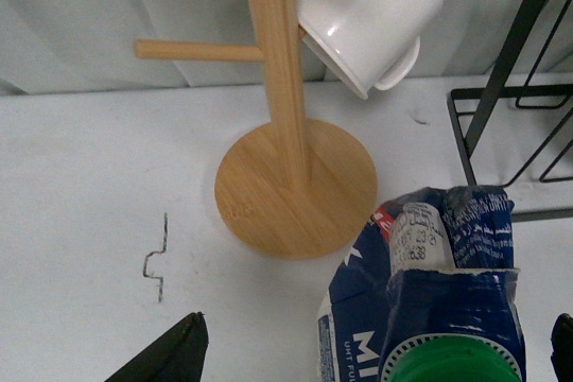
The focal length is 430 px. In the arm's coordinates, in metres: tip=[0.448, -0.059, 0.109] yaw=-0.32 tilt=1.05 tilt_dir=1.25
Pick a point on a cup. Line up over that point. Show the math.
Cup: pixel (362, 15)
Spot straight below the gripper: (349, 378)
Error right in the picture ≈ 0.004 m
Error up in the picture ≈ 0.160 m
Picture right, in the arm's axes = (cos(yaw), sin(yaw)) = (cos(-0.32), sin(-0.32)) = (0.949, -0.315)
Picture up, in the arm's axes = (-sin(yaw), cos(yaw)) = (0.315, 0.949)
Move = error right × picture right + error up × picture up = 0.004 × (0.949, -0.315) + 0.160 × (0.315, 0.949) = (0.054, 0.151) m
Goal = tip + move = (0.448, -0.059) + (0.054, 0.151) = (0.502, 0.092) m
Length of the move = √(0.054² + 0.151²) = 0.160 m
Lined up before moving (within 0.02 m)? 0.160 ≥ 0.02, so no
